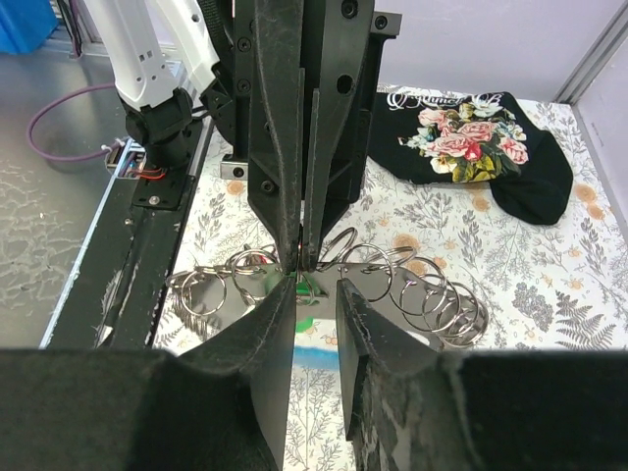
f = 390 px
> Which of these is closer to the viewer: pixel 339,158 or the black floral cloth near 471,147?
pixel 339,158
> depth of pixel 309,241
14.0 cm
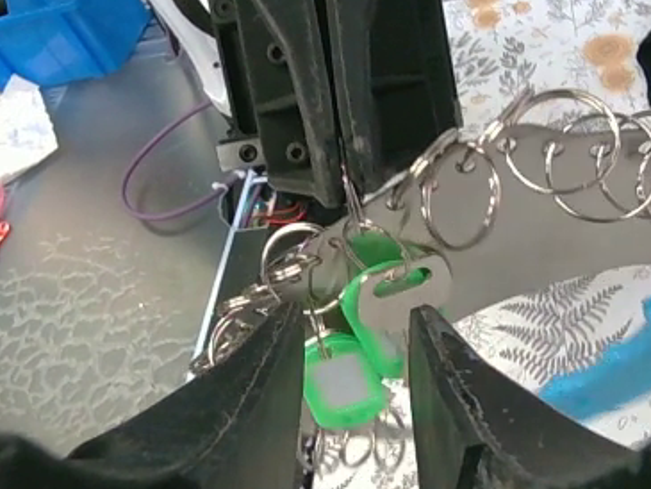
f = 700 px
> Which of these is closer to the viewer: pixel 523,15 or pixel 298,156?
pixel 298,156
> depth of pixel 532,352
51.6 cm
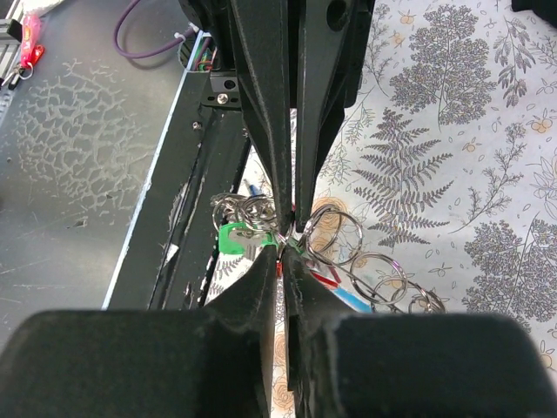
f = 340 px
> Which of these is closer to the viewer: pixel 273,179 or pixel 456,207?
pixel 273,179
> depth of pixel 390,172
36.4 cm
